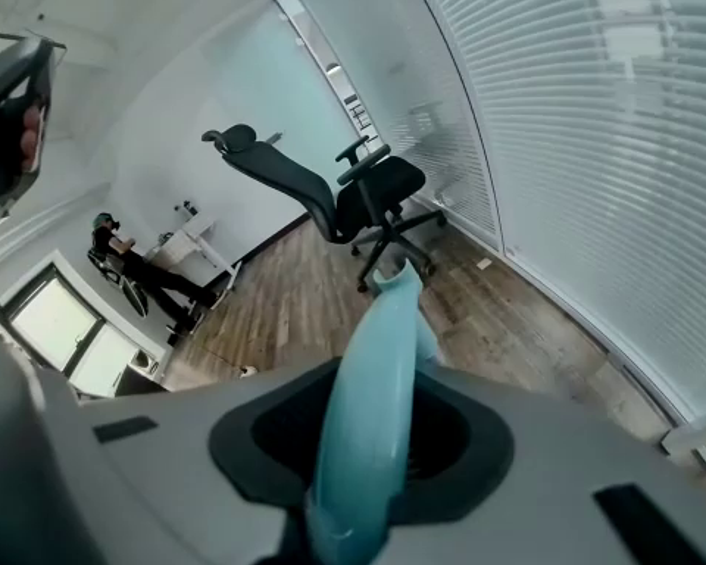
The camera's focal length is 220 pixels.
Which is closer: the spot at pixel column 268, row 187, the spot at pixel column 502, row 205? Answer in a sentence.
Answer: Out of the spot at pixel column 268, row 187 and the spot at pixel column 502, row 205, closest to the camera is the spot at pixel column 502, row 205.
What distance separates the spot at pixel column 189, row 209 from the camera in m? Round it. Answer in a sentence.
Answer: The spot at pixel column 189, row 209 has a depth from the camera of 2.3m.
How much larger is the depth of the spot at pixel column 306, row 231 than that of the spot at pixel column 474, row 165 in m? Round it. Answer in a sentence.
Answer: How much farther the spot at pixel column 306, row 231 is than the spot at pixel column 474, row 165 from the camera: 1.8m.
